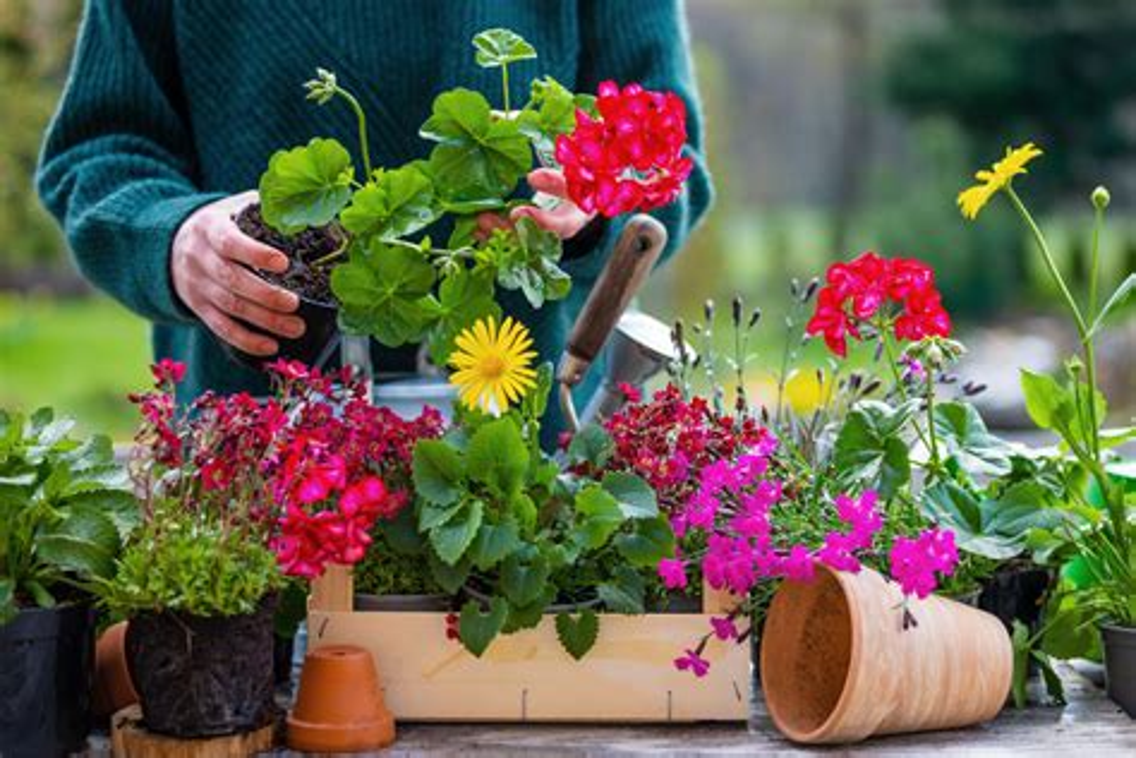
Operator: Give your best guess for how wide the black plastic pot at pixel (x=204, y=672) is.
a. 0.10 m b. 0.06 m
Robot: a. 0.10 m
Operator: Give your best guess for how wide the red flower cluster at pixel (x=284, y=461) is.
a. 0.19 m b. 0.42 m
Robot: a. 0.19 m
